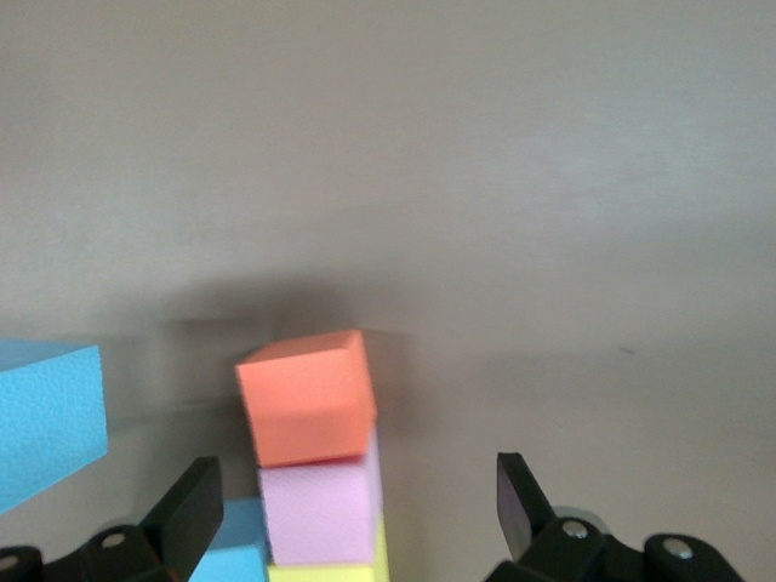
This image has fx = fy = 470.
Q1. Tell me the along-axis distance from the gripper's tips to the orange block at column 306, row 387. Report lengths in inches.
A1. 3.6in

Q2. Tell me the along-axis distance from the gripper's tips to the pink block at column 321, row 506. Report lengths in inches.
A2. 3.5in

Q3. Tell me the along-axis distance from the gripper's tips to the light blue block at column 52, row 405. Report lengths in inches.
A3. 3.0in

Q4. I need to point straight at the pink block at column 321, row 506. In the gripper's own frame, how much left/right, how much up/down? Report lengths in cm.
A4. left: 2.7cm and down: 7.0cm

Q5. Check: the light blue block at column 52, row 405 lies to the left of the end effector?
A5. yes

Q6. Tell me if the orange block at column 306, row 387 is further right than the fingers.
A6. no

